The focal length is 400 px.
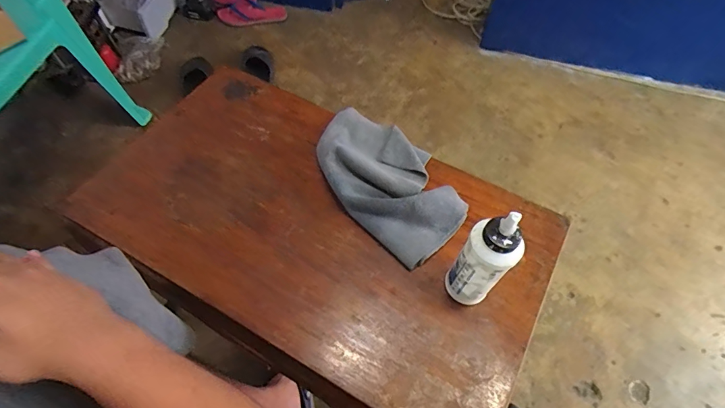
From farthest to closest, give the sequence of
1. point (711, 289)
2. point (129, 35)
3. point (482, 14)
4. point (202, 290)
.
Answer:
point (482, 14), point (129, 35), point (711, 289), point (202, 290)

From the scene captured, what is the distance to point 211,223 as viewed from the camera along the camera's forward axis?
0.604 m

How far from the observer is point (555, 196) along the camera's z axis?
125.7 centimetres

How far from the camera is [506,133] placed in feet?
4.508

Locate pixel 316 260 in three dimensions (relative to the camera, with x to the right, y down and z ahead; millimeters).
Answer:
(-67, 82, 587)

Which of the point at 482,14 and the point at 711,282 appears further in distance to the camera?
the point at 482,14

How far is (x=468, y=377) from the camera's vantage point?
517mm

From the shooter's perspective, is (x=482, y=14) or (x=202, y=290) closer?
(x=202, y=290)

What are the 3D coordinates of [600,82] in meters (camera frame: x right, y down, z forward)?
(0.922, -0.472, 1.564)

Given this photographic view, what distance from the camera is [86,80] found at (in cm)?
130.1

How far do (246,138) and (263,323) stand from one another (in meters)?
0.323

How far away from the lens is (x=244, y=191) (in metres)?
0.636

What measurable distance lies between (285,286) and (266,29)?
1.282 meters

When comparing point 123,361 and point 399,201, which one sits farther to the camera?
point 399,201

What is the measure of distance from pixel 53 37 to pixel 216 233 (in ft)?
2.441

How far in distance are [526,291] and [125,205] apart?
605mm

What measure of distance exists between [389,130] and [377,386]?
1.403 feet

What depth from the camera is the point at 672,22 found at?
4.596 ft

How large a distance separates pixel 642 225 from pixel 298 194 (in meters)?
1.086

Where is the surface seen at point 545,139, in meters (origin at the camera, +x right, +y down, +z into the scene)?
(0.619, -0.218, 1.364)

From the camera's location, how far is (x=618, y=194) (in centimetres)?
125.2

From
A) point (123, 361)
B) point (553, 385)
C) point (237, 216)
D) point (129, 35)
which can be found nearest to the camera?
point (123, 361)

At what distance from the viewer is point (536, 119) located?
1407 millimetres
